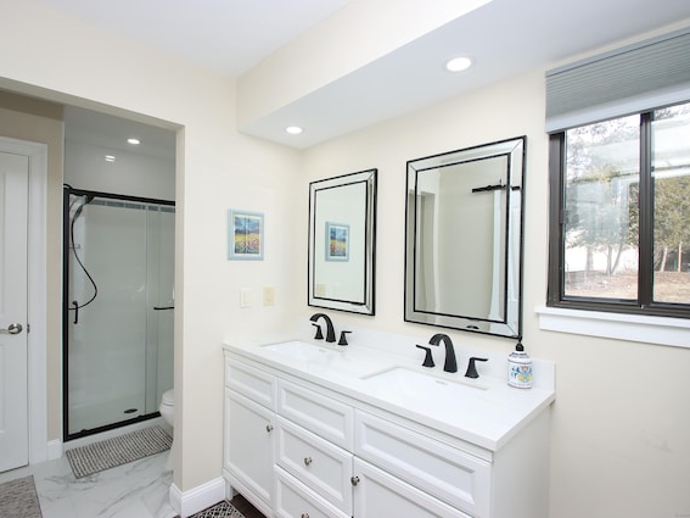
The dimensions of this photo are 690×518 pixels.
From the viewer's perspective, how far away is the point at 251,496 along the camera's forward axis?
1965 mm

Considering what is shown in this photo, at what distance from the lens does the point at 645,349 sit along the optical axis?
1331 mm

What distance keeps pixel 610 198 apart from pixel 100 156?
379 cm

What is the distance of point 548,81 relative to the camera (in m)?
1.52

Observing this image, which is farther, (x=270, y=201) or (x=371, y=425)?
(x=270, y=201)

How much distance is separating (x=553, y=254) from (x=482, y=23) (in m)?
0.92

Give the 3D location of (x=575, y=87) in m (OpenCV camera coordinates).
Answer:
(0.90, -0.67, 1.46)

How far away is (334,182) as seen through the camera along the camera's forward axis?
2.43 m

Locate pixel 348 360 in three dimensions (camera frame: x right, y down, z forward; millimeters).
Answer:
(15, 547, 1956)

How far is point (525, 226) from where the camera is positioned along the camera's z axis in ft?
5.27

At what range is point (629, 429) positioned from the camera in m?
1.36

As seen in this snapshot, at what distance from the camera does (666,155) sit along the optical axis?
135 cm

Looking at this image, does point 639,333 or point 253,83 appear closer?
point 639,333

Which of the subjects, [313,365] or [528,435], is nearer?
[528,435]

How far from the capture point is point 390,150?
212cm

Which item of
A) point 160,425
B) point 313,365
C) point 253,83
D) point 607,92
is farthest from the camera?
point 160,425

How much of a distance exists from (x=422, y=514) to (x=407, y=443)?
228 millimetres

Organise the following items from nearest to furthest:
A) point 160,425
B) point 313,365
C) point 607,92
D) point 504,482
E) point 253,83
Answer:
point 504,482
point 607,92
point 313,365
point 253,83
point 160,425

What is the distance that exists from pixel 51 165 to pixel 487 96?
2854 millimetres

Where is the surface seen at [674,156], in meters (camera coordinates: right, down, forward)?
(1.17, -0.36, 1.34)

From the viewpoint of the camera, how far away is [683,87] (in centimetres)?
126

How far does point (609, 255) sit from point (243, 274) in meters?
1.91

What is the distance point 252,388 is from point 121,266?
201 centimetres
